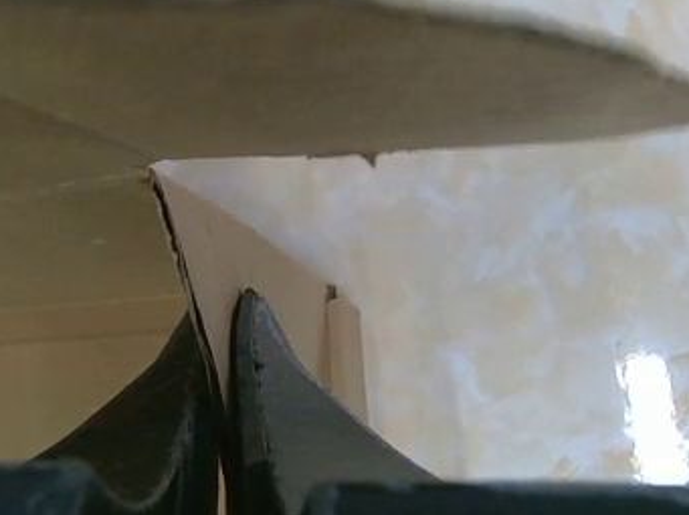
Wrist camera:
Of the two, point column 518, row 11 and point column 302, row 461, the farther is point column 518, row 11.
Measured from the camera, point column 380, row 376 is 12.7 in away.
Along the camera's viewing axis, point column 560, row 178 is 12.8 in out.
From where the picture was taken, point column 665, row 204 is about 12.6 in away.
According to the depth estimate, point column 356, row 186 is 13.1 in from the camera.
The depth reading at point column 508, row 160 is 12.9 in.
